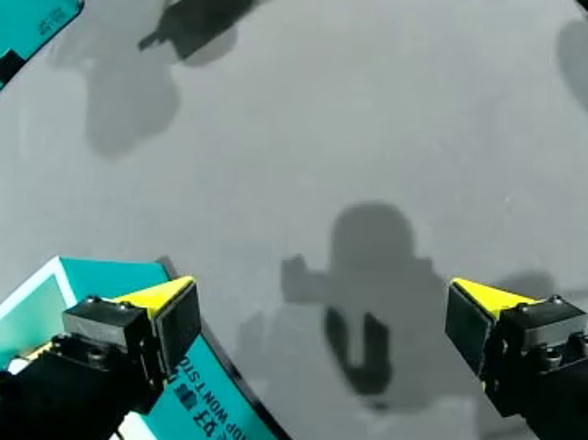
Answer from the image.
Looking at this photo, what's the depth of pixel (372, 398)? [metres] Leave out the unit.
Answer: 0.281
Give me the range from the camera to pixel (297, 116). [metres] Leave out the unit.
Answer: 0.318
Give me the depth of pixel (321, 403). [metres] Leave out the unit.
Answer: 0.287
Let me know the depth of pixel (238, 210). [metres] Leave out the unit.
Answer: 0.316
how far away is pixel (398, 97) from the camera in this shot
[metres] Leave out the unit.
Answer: 0.306
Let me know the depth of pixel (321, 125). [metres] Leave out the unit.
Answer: 0.314
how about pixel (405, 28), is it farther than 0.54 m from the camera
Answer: no
